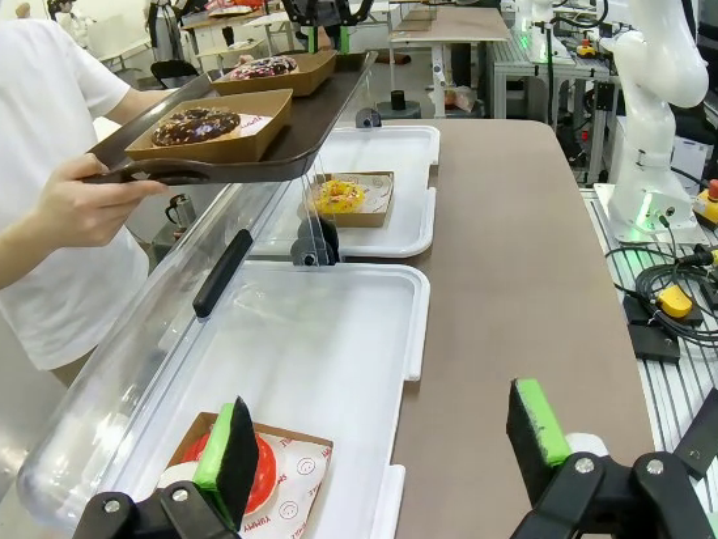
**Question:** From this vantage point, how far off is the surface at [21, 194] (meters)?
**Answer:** roughly 0.510m

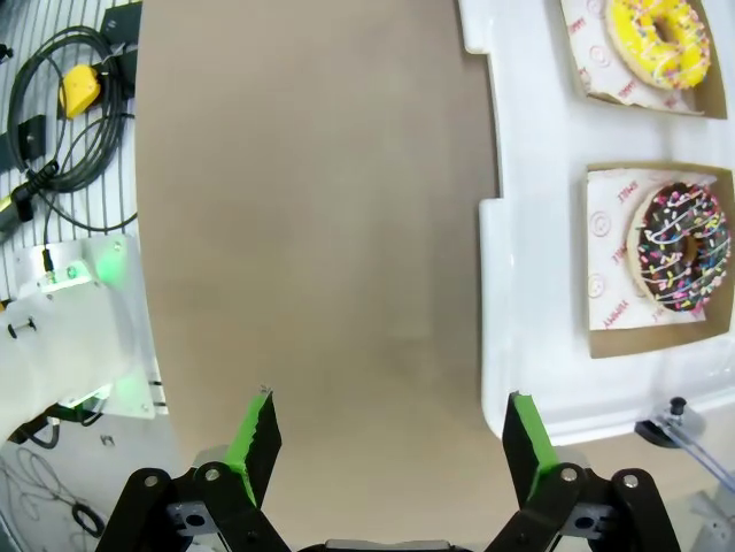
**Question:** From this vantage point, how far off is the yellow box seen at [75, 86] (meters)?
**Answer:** roughly 0.380m

